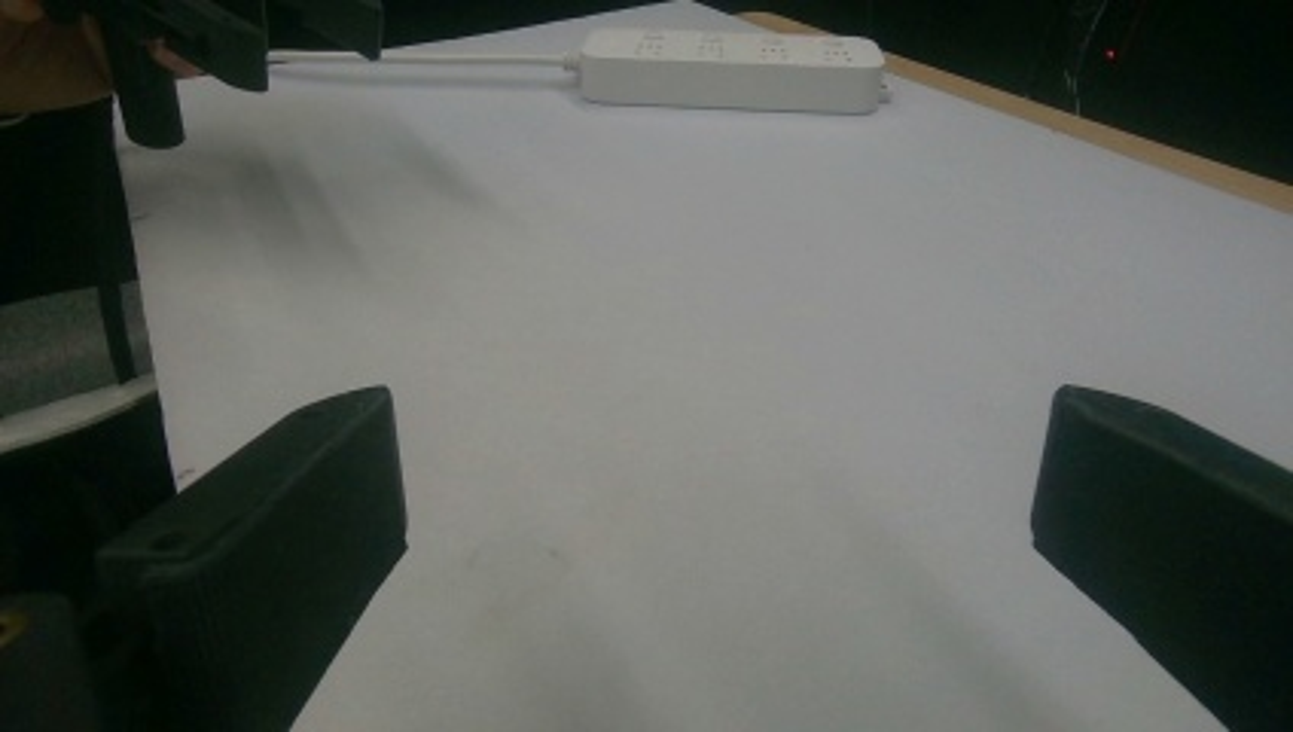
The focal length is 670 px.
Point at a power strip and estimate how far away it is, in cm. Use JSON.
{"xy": [766, 71], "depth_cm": 42.8}
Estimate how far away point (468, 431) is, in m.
0.23
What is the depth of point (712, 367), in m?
0.25
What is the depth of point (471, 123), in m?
0.42
